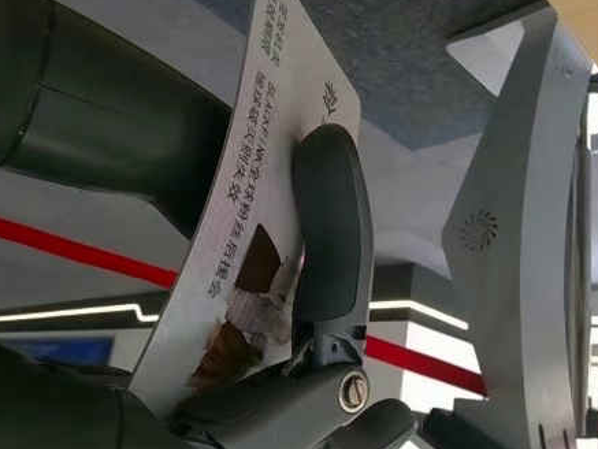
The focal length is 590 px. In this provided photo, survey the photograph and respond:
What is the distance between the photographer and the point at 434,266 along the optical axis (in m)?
3.206

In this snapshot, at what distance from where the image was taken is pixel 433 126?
190.5cm

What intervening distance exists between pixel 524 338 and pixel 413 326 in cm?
196.6

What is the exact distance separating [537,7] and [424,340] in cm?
204.4

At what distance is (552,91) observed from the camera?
1266mm

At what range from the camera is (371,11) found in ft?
4.775

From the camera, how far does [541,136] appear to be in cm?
123.5

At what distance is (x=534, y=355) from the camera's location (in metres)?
1.110

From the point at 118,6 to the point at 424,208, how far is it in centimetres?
145.7

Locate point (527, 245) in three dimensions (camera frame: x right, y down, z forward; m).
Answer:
(0.458, 0.043, 1.169)

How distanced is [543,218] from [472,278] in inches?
7.66

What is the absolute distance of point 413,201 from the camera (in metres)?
2.466

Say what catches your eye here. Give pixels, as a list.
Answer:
- ID card (259, 201)

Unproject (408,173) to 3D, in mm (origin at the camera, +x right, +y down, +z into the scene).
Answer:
(414, -190, 2233)

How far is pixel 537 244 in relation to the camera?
119.6cm
